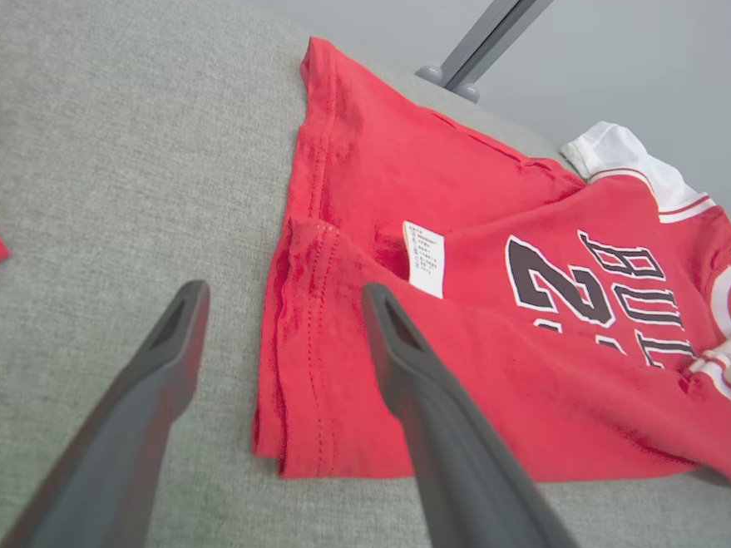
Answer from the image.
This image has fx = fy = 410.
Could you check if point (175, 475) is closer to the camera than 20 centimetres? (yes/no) Yes
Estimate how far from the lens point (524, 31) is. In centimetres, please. 57.1 centimetres
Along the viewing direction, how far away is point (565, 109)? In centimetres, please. 67.6 centimetres
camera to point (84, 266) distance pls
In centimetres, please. 13.2 centimetres
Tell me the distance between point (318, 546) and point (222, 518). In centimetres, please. 3.4 centimetres
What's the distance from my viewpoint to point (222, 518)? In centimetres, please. 12.4 centimetres
